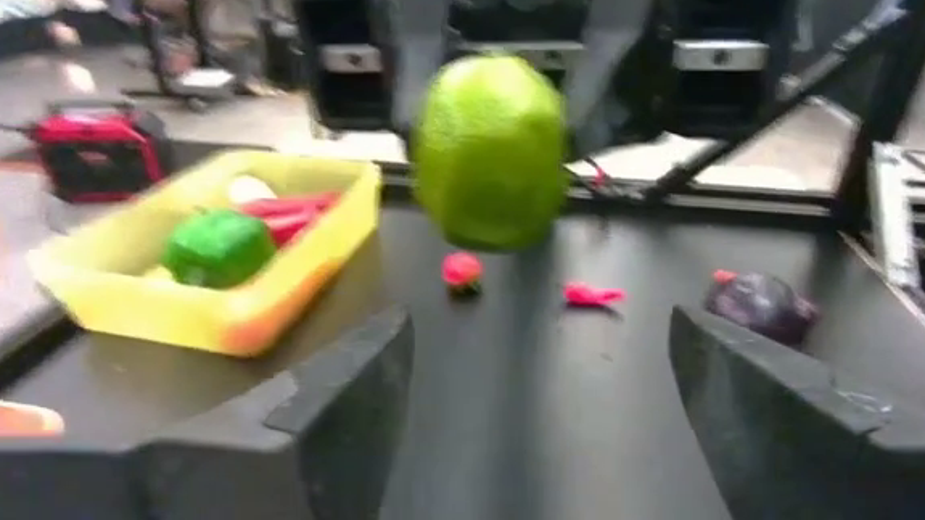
The in-plane displacement between the gripper axis and the green fruit at pixel x=489, y=139 amounts to 1.2 cm left and 3.4 cm up.
The green fruit at pixel x=489, y=139 has a depth from the camera of 12.5 cm.
